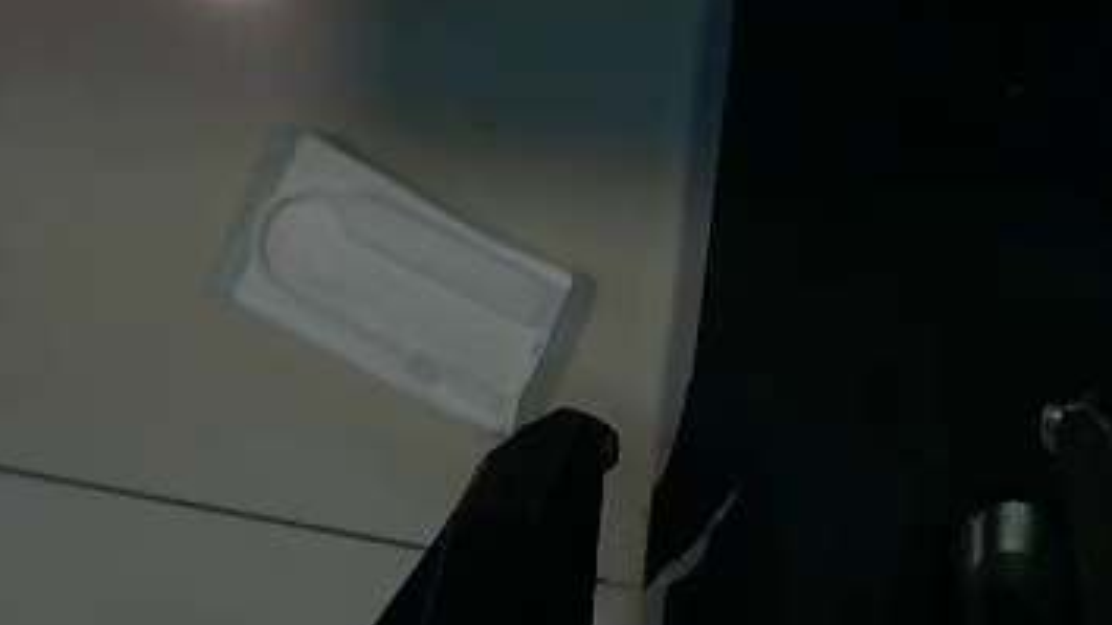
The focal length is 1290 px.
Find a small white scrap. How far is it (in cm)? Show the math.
Position in the image: (359, 265)
Edge pixels: (246, 206), (543, 357)
Apparent size = sqrt((543 - 246)^2 + (357 - 206)^2) = 333 px
Actual size: about 18.8 cm
Depth = focal length * actual size / apparent size = 1290 * 18.8 / 333 = 72.8 cm
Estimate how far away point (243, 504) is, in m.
0.725
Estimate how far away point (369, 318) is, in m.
0.708
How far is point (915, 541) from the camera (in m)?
0.680
